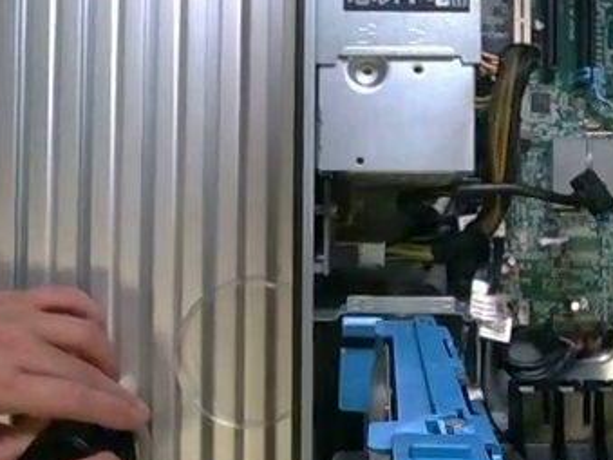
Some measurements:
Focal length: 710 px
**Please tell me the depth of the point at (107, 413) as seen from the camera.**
16.5 in

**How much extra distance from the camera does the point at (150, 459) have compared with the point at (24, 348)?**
2.7 in

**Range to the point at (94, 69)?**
18.6 in

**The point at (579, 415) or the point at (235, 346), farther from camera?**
the point at (235, 346)

